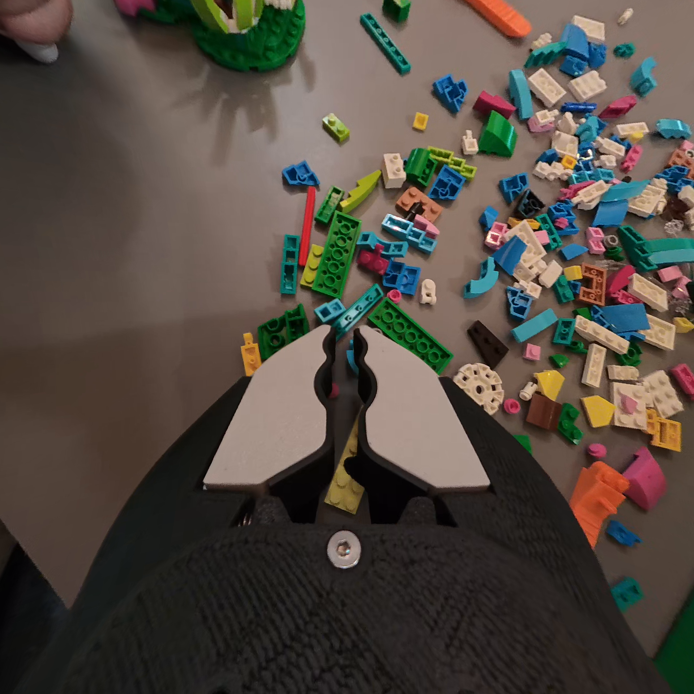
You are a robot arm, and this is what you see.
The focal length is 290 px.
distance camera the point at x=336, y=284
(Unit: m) 0.156 m
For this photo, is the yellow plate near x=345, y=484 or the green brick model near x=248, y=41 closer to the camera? the yellow plate
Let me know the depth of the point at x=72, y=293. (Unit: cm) 14.1 cm
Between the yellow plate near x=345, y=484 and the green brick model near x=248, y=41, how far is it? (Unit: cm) 24.7 cm
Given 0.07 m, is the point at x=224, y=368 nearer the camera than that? no
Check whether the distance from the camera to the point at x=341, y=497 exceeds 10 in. no
